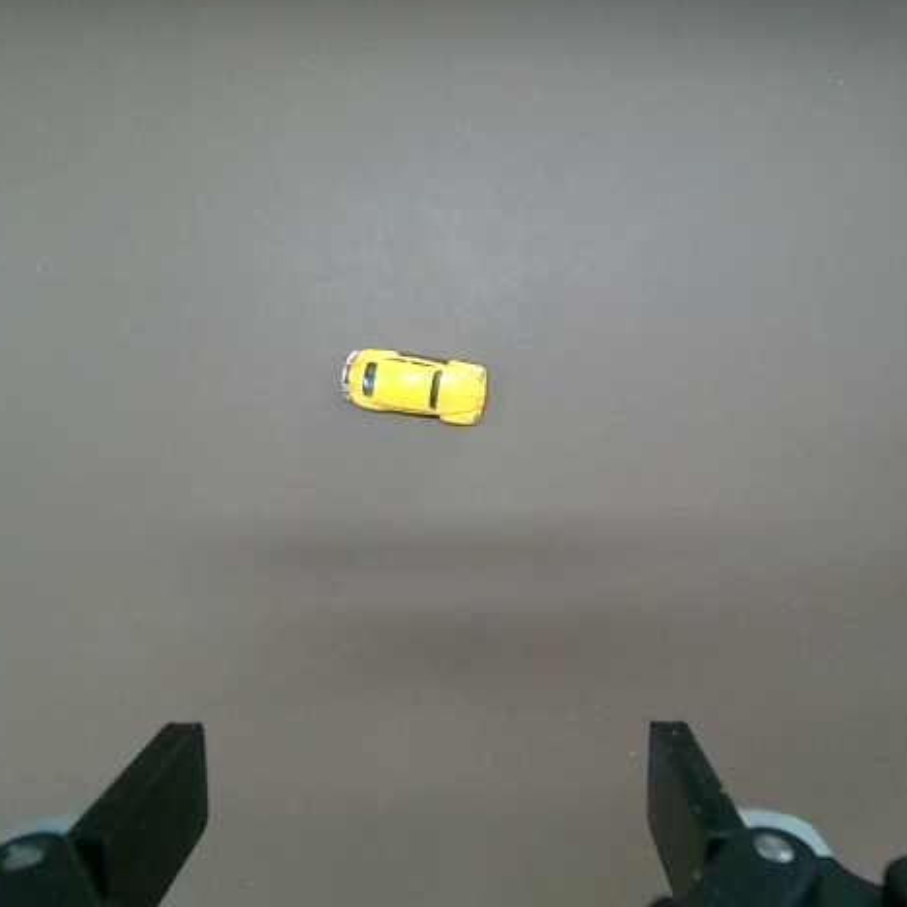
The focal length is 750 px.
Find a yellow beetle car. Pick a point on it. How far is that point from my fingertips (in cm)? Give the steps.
Where the fingertips would meet: at (429, 734), depth ≈ 16.4 cm
Yellow beetle car: at (386, 382), depth ≈ 56.1 cm
Forward = object depth − fingertip depth = 56.1 − 16.4 = 39.7 cm
Right of the fingertips ≈ -5.7 cm
Down from the fingertips ≈ -11.3 cm
Distance = √(forward² + right² + down²) = √(39.7² + (-5.7)² + (-11.3)²) = 41.7 cm
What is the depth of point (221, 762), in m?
0.622
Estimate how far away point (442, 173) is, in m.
0.576
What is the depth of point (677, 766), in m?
0.128
